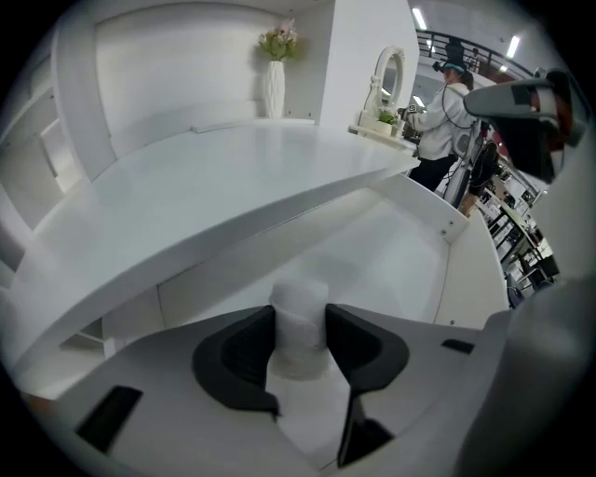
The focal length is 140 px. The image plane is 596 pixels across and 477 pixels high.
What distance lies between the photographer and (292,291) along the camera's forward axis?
96mm

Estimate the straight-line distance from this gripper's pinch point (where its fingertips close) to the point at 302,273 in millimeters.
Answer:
75

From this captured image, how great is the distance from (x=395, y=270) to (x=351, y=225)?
4.44 inches

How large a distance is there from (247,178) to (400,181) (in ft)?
1.334

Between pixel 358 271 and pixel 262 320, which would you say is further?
pixel 358 271

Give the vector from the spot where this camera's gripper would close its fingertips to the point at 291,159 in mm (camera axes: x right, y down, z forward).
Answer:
(-15, -124, 6)

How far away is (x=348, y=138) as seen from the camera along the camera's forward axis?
10.79 inches

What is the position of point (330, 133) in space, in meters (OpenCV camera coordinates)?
(0.075, -0.251, 0.286)

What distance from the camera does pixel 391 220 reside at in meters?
0.294

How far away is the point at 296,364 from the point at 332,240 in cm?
18.2

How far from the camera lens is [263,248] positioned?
8.13 inches

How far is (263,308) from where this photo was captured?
0.285ft

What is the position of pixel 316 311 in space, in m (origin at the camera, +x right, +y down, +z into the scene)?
(0.012, 0.050, 0.090)

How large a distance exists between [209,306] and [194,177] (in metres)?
0.139

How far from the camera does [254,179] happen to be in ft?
0.278

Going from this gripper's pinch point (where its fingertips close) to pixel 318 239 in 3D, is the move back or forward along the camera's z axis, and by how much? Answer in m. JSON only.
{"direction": "forward", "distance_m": 0.119}

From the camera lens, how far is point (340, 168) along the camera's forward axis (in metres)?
0.112

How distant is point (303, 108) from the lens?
0.442m

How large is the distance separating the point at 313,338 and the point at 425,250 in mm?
309

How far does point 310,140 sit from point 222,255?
0.220 m

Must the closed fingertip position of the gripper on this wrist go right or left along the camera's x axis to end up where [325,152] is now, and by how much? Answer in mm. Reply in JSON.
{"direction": "right", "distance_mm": 23}

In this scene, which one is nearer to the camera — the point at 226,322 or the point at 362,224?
the point at 226,322

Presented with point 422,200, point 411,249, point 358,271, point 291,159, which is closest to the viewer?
point 291,159

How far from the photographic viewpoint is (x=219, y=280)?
16.3 cm

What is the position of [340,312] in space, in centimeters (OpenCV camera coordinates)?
(2.6, 4.5, 7.9)

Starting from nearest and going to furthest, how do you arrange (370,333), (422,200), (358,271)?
(370,333) → (358,271) → (422,200)

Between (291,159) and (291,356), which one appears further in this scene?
(291,159)
